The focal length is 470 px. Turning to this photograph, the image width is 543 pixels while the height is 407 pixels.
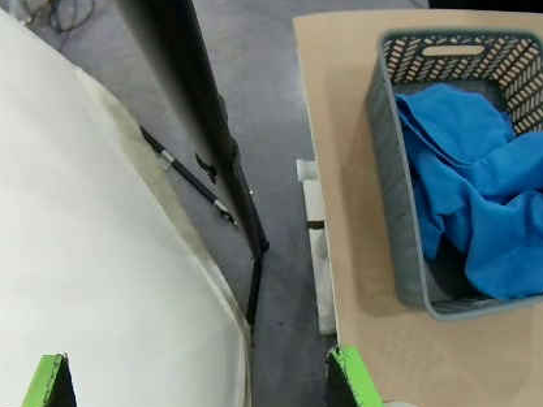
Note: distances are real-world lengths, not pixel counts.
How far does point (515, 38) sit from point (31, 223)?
1.974 ft

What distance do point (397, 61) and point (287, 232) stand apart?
3.155 ft

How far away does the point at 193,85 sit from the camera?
0.202 meters

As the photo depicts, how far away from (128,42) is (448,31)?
1354 mm

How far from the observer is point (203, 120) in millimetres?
244

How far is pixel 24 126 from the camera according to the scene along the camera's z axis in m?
0.679

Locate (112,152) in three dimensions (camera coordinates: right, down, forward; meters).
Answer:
(-0.433, -0.143, 1.244)

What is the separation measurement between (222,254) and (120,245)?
2.332 feet

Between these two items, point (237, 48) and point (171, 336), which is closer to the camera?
point (171, 336)

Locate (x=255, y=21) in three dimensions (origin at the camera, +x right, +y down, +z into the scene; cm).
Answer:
(-4.5, -63.9, 157.7)

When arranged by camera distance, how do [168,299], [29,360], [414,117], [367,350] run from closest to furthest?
[29,360]
[414,117]
[367,350]
[168,299]

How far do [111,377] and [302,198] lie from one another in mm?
1059

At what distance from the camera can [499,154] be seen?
0.470 meters

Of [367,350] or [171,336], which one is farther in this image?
[171,336]

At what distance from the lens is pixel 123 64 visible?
1555mm

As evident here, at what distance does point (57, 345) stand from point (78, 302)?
8.7 cm

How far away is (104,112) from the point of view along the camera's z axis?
4.821 feet

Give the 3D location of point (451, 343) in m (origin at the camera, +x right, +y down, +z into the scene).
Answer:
(0.225, 0.170, 0.539)

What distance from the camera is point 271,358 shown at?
138.8cm

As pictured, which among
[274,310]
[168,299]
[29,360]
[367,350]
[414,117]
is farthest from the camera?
[274,310]

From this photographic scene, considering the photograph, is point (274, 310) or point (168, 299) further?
point (274, 310)

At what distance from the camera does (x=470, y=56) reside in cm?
53.1

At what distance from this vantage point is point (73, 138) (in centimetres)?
94.2
